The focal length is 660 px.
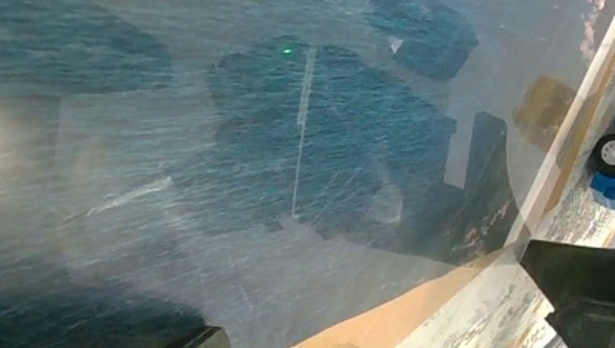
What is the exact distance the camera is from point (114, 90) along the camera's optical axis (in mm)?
102

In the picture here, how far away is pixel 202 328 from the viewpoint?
145 millimetres

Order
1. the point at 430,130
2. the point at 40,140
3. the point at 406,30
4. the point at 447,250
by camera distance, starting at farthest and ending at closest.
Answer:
the point at 447,250 → the point at 430,130 → the point at 406,30 → the point at 40,140

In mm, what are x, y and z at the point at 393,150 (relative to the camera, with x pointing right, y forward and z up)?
(23, 176, 6)

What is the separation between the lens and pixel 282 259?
6.31 inches

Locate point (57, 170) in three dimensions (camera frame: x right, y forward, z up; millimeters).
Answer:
(-34, 101, 0)

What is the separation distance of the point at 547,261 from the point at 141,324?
0.880ft

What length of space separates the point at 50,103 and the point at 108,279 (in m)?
0.04

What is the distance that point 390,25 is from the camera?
0.15 m

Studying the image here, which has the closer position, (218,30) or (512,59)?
(218,30)

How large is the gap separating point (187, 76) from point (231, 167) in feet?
0.08

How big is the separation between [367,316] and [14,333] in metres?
0.13

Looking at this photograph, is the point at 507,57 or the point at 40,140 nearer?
the point at 40,140

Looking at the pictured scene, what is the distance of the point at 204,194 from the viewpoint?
128mm

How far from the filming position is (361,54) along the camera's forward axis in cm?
14.4

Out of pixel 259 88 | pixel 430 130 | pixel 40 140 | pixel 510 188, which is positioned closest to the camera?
pixel 40 140

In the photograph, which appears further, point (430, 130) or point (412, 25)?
point (430, 130)

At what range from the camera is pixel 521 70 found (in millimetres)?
219

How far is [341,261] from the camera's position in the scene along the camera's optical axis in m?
0.18

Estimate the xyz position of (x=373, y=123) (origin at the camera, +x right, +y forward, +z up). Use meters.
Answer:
(0.016, 0.162, 0.012)

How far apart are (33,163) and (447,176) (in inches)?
5.66

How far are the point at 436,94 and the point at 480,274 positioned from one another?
6.12 inches

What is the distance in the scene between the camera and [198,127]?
0.12 m
